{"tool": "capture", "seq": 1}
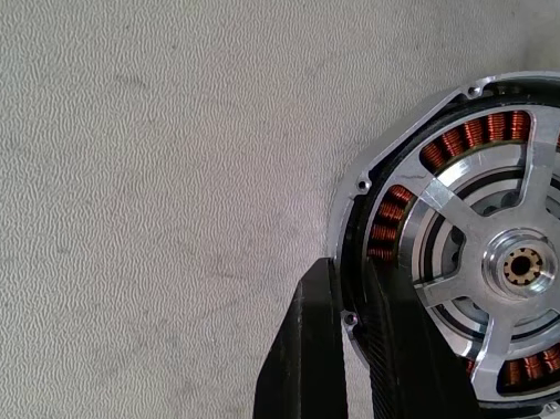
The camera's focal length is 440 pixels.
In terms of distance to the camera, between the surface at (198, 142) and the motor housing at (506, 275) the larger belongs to the surface at (198, 142).
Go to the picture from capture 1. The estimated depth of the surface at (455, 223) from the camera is 3.6 inches.
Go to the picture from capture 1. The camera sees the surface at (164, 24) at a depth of 4.7 inches.
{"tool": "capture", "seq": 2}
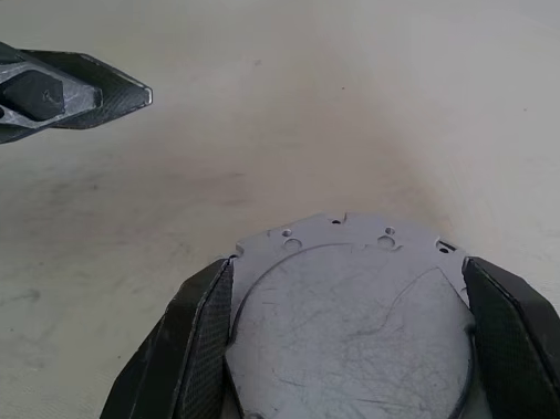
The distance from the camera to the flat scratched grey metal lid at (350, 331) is 3.6 inches.
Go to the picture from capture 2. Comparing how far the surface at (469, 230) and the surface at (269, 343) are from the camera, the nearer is the surface at (269, 343).
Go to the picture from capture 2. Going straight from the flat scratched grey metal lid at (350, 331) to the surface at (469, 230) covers 2.9 inches.
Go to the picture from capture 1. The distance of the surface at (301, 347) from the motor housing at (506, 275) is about 2.0 inches.
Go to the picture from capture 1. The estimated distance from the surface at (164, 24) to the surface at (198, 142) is 1.3 inches.
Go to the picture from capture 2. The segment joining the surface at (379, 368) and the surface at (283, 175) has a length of 4.0 inches.
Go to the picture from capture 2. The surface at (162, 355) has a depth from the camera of 2.8 inches.
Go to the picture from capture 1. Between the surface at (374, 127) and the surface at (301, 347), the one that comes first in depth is the surface at (301, 347).
